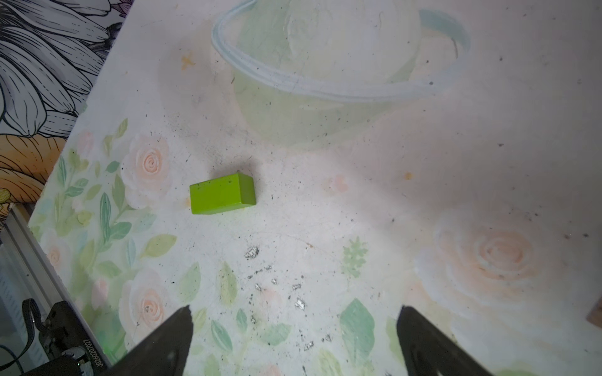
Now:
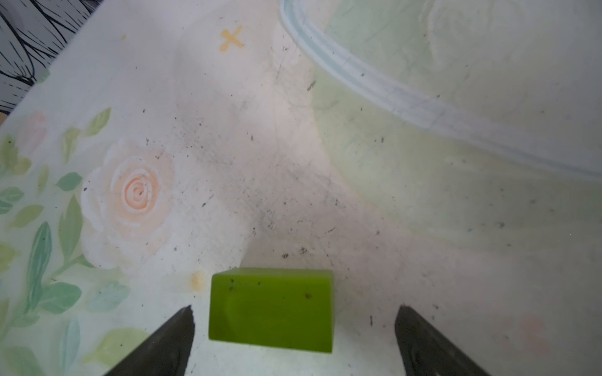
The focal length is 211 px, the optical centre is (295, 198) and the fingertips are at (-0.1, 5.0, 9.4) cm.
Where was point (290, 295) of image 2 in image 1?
[223, 183]
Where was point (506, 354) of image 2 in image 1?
[330, 195]
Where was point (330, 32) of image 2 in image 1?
[239, 46]
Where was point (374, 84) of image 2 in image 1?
[264, 72]
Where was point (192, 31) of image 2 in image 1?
[165, 61]
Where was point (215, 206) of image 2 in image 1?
[192, 160]
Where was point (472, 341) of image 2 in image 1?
[316, 193]
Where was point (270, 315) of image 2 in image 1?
[215, 194]
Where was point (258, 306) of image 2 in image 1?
[210, 192]
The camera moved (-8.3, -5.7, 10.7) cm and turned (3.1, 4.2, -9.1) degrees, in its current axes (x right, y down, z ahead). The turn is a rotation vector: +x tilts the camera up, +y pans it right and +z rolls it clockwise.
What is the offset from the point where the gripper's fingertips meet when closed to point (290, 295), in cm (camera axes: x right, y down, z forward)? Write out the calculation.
Same point in image 1: (223, 183)
Lens distortion: small, but non-square pixels can throw off triangulation
Depth ≈ 9.7 cm
Right of the camera ≈ -0.2 cm
Down from the camera ≈ 4.2 cm
From the fingertips = (right, down, depth) − fingertips = (-0.2, 4.2, 9.7) − (-0.1, 5.0, 9.4) = (-0.1, -0.8, 0.3) cm
If I closed now, would that point be between the fingertips? maybe
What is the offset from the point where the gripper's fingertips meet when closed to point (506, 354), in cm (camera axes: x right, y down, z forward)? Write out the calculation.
Same point in image 1: (330, 195)
Lens distortion: small
With the camera's turn undone = (330, 195) rotated by (-3.1, -4.2, 9.1) degrees = (313, 211)
Parallax in x = 313 − 506 = -193 px
Pixels from centre = 313 − 295 = 18 px
Depth = (focal length × move right − pixels from centre × move ahead) ÷ parallax = (211 × (-8.3) − 18 × 10.7) ÷ (-193) = (-1751.3 − 192.6) ÷ (-193) = -1943.9 ÷ (-193) = 10.1 cm
Right of the camera ≈ 10.2 cm
Down from the camera ≈ 7.0 cm
From the fingertips = (right, down, depth) − fingertips = (10.2, 7.0, 10.1) − (-0.1, 5.0, 9.4) = (10.3, 2.0, 0.7) cm
If I closed now, would that point be between the fingertips? no
